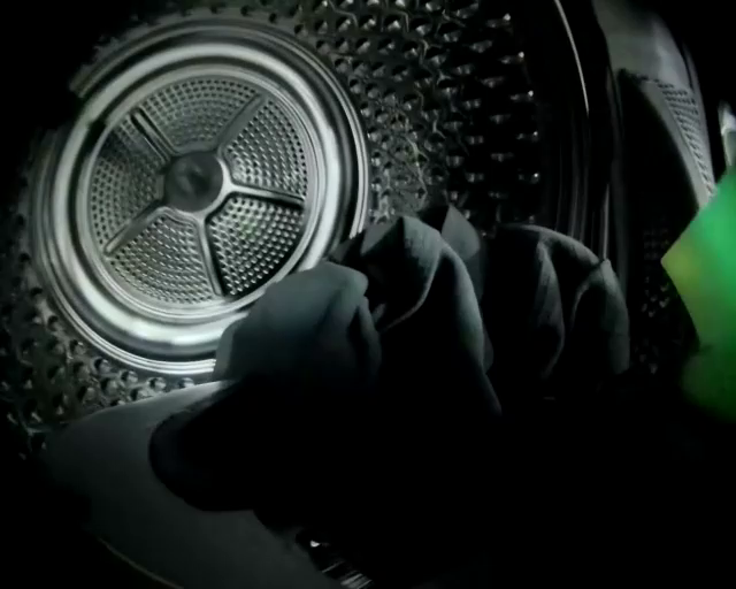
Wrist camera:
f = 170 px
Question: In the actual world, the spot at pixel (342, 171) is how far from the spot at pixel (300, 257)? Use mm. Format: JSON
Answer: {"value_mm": 168}

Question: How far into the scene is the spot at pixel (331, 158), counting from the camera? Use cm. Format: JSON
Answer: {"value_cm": 24.7}

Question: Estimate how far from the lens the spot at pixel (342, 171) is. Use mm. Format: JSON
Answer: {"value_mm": 263}

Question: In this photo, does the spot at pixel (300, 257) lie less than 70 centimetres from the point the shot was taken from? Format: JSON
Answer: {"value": true}

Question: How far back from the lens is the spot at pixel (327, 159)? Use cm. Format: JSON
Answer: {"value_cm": 24.7}

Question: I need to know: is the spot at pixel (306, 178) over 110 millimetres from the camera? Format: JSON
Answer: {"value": true}

